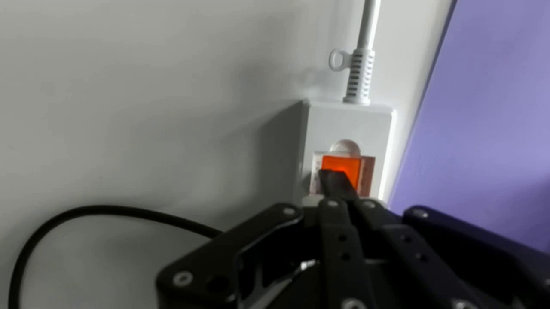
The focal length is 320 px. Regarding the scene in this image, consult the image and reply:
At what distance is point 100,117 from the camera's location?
21.7 centimetres

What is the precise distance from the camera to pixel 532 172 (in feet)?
0.666

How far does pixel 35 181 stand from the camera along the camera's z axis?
0.763 ft

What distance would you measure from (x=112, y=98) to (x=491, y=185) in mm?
258

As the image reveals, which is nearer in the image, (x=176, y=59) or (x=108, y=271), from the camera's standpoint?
(x=176, y=59)

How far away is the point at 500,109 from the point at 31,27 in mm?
305

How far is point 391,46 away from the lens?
0.630 ft

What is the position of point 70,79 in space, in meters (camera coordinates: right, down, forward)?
(-0.139, -0.052, 0.212)

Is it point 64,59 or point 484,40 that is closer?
point 484,40

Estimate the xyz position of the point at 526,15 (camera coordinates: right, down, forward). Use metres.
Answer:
(0.145, -0.082, 0.183)

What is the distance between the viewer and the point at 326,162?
0.169 meters

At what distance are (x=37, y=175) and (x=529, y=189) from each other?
0.341 m

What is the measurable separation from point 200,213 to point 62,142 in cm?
10.9

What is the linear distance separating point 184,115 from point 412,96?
0.148 meters

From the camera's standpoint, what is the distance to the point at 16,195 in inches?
9.32

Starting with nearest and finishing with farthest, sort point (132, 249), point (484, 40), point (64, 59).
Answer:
point (484, 40), point (64, 59), point (132, 249)

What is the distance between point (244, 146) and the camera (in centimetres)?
21.3

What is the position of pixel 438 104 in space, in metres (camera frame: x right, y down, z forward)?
(0.101, -0.032, 0.198)

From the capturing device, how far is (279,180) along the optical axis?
0.217m

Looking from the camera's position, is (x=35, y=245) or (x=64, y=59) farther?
(x=35, y=245)

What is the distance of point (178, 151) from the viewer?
21.8 cm

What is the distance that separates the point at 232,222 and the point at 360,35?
148 millimetres

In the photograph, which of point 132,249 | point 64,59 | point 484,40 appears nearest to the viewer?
point 484,40
